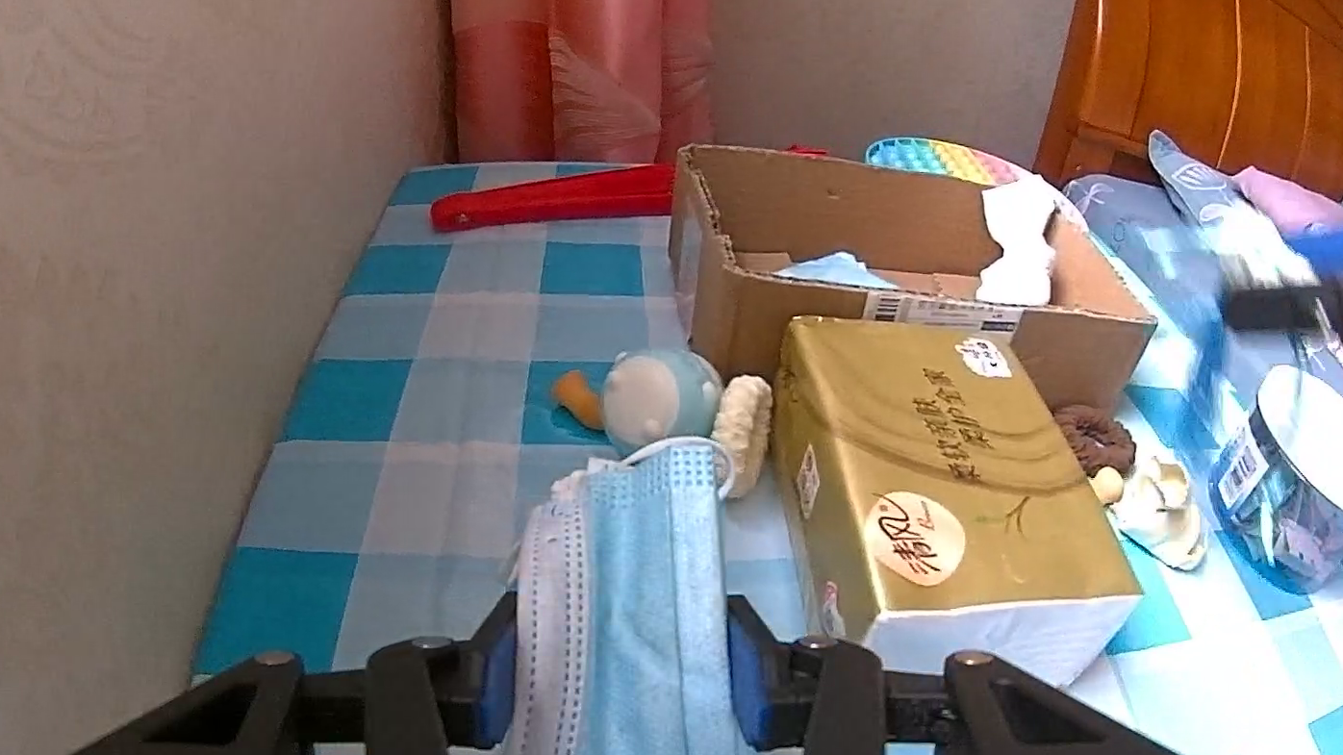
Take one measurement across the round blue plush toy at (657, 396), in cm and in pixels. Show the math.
True size: about 4.5 cm
Edges: (602, 410), (720, 381)
Apparent size = sqrt((720 - 602)^2 + (410 - 381)^2) = 122 px
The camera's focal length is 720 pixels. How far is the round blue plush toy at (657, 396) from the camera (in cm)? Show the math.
Depth = focal length * true size / apparent size = 720 * 4.5 / 122 = 26.6 cm
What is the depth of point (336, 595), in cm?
23.5
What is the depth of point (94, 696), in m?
0.150
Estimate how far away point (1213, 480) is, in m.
0.285
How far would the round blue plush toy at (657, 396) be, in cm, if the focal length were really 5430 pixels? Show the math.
Depth = focal length * true size / apparent size = 5430 * 4.5 / 122 = 200.3 cm
